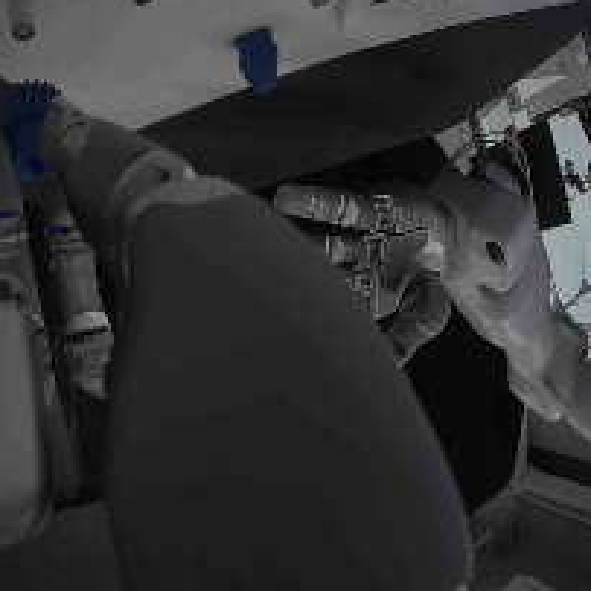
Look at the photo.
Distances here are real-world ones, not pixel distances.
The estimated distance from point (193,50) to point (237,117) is 12 cm.
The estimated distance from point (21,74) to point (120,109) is 8 cm.
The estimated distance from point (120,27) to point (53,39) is 3 cm.
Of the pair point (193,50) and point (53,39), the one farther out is point (193,50).
